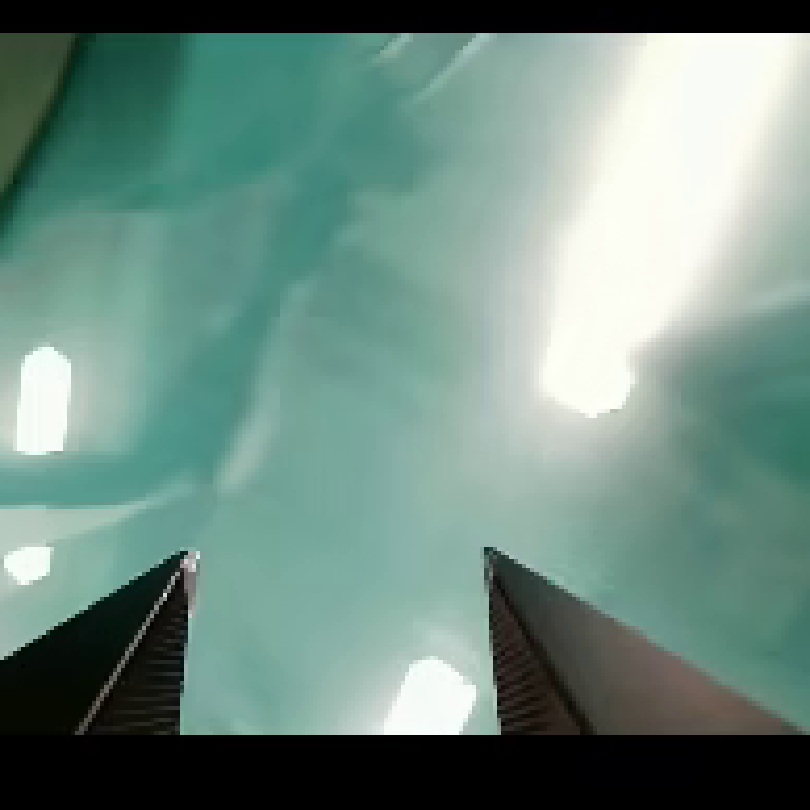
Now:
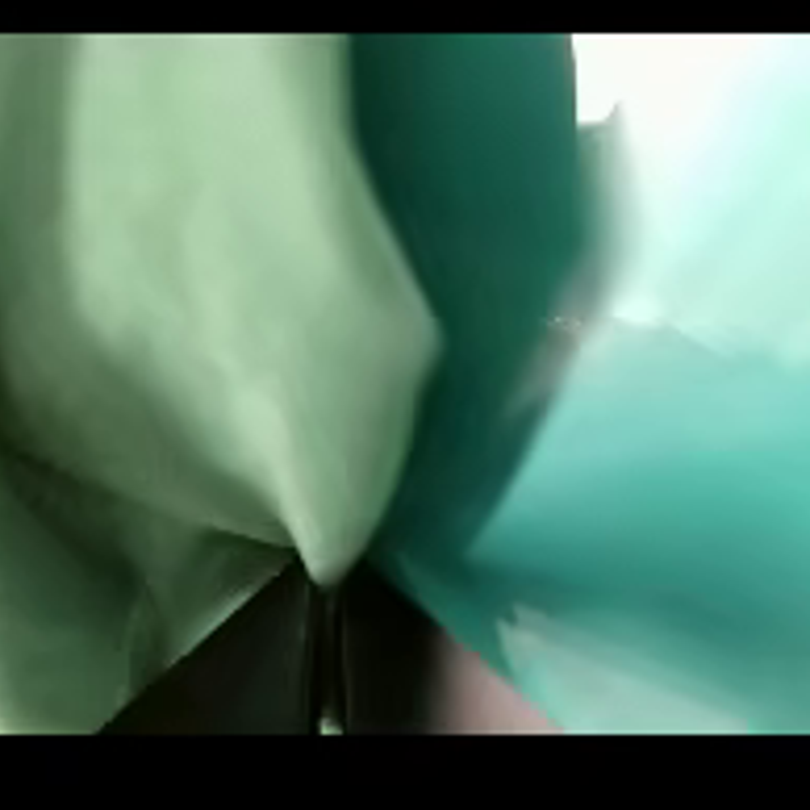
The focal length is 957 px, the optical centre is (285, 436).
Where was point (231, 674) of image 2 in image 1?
on the gripper
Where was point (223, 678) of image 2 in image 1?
on the gripper
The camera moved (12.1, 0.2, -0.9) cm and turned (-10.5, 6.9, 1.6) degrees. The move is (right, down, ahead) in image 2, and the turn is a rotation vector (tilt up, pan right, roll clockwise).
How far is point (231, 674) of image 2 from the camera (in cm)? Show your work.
Same point in image 1: it moves with the camera, so can't triangulate
Estimated depth ≈ 11.7 cm
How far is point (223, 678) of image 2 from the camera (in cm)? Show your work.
Same point in image 1: it moves with the camera, so can't triangulate
Estimated depth ≈ 11.6 cm
